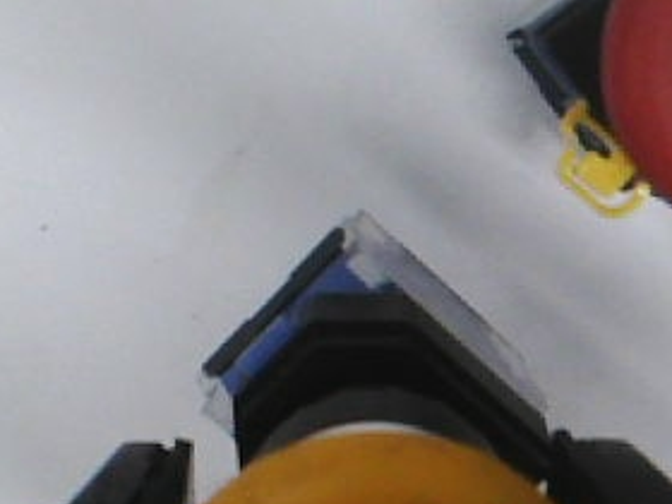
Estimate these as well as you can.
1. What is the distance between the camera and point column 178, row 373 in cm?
Approximately 20.8cm
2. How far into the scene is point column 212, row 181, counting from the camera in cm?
Approximately 19.9cm
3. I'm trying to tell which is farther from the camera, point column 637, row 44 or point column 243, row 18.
Point column 243, row 18
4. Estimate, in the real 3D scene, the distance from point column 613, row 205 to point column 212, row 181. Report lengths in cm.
Approximately 7.0cm
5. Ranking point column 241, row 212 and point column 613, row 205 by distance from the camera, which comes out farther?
Point column 241, row 212
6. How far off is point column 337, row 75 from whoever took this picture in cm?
Approximately 19.3cm
